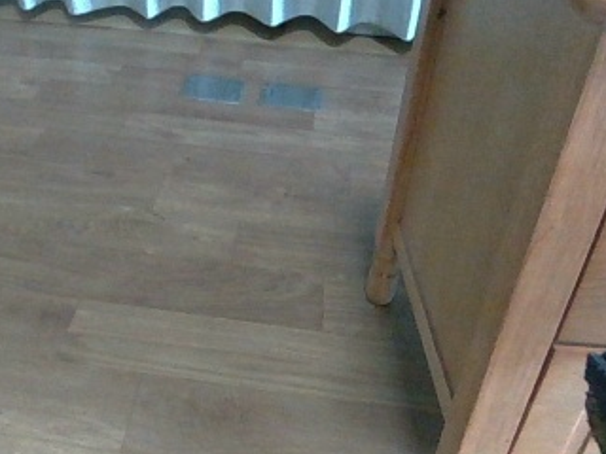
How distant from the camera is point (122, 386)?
2.724 feet

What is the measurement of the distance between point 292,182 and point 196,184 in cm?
16.4

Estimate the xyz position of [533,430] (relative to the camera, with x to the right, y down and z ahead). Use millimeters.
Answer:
(172, 154, 597)

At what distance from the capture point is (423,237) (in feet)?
2.732

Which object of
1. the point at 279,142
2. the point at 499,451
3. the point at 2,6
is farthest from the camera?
the point at 2,6

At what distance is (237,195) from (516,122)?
726mm

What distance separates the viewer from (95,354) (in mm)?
870

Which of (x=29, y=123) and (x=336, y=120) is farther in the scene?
(x=336, y=120)

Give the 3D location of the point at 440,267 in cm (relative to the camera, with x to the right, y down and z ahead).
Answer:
(12.9, 3.9, 75.1)

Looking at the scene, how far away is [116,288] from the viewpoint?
982mm

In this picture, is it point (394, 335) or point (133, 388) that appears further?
point (394, 335)

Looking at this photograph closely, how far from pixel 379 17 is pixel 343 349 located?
1.219m

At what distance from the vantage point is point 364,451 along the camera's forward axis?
797 millimetres

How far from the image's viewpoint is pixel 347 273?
3.531 feet

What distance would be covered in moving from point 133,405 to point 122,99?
87.9cm

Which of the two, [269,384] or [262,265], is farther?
[262,265]

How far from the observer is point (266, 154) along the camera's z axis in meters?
1.377

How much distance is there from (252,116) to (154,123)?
201 mm

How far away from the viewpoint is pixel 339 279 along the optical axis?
106.1cm

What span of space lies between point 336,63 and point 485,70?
120.6 cm

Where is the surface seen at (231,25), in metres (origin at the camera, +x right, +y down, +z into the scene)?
(-0.191, -0.537, 2.015)

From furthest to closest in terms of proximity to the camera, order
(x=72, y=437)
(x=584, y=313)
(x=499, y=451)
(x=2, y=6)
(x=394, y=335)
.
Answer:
(x=2, y=6) → (x=394, y=335) → (x=72, y=437) → (x=499, y=451) → (x=584, y=313)

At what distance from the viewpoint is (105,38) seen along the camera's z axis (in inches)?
72.84
